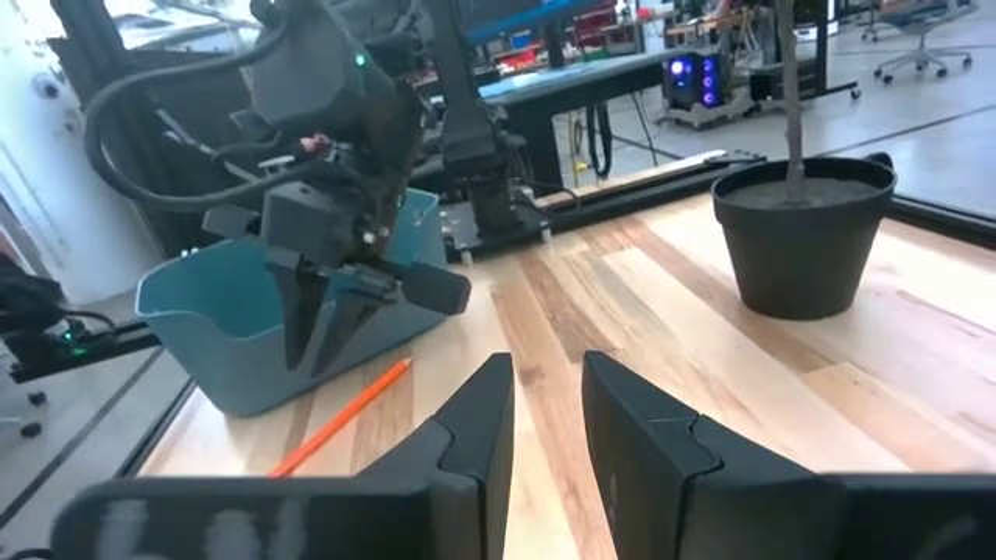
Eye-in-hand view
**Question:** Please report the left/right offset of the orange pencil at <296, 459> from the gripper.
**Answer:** 6 in left.

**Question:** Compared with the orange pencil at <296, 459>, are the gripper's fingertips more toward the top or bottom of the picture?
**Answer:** Top.

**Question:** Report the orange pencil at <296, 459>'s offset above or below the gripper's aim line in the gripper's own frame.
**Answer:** 8 in down.

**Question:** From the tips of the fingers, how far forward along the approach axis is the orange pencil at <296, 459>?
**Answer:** ~8 in.

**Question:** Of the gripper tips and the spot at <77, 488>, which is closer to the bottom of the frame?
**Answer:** The spot at <77, 488>.

